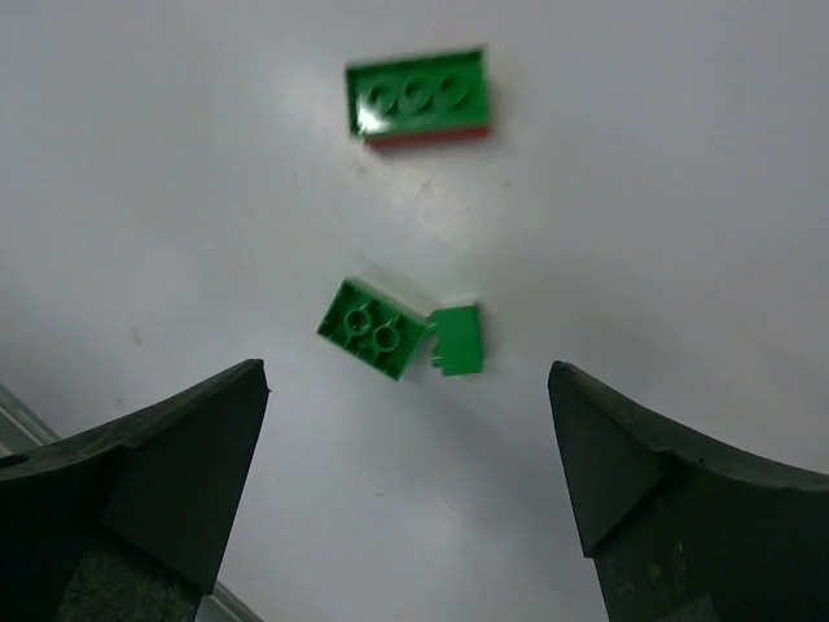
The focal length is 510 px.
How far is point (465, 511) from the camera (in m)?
0.27
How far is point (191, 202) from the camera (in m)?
0.28
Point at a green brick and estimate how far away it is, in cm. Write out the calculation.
Pixel: (416, 96)
Edge pixels: (348, 106), (485, 88)
Size in the image = √((485 − 348)² + (106 − 88)²) = 138 px
Physical size ≈ 6.3 cm
Distance from the camera = focal length × physical size ÷ size in the image = 510 × 6.3 ÷ 138 = 23.3 cm
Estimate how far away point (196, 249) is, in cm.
27.9
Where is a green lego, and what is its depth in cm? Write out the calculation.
Pixel: (372, 327)
Edge pixels: (332, 303), (414, 352)
Size in the image = √((414 − 332)² + (352 − 303)²) = 96 px
Physical size ≈ 4.8 cm
Distance from the camera = focal length × physical size ÷ size in the image = 510 × 4.8 ÷ 96 = 25.5 cm
